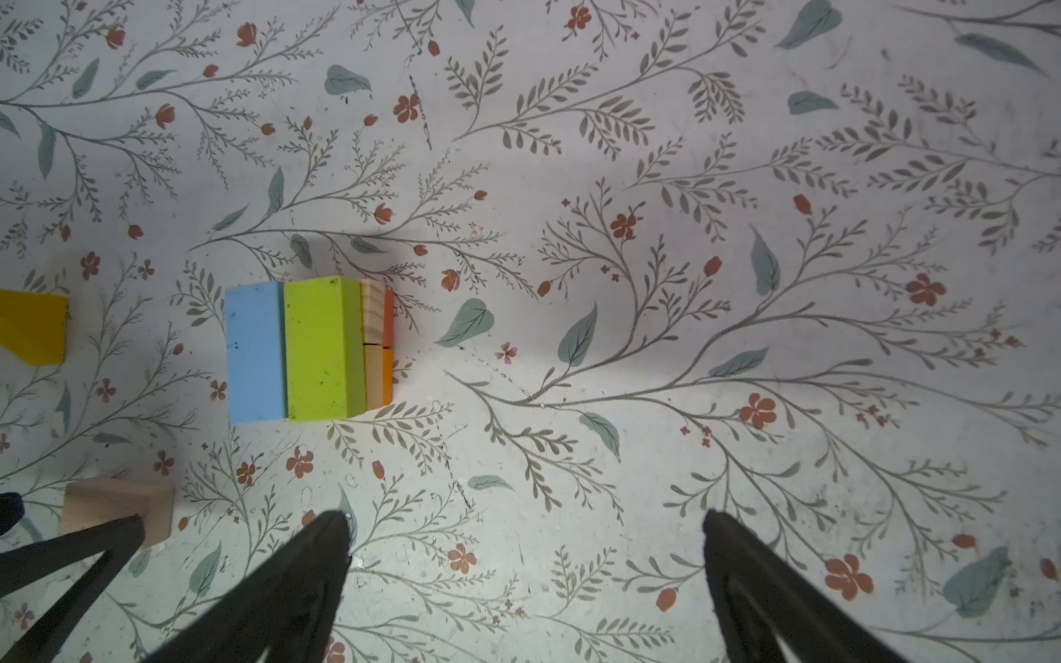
Answer: to be horizontally centred in the photo, the lime green block at (321, 347) moves right.
From the lime green block at (321, 347), the spot where the light blue block at (256, 351) is lies, in the camera's frame, 3.3cm to the left, 0.2cm down and 0.5cm forward.
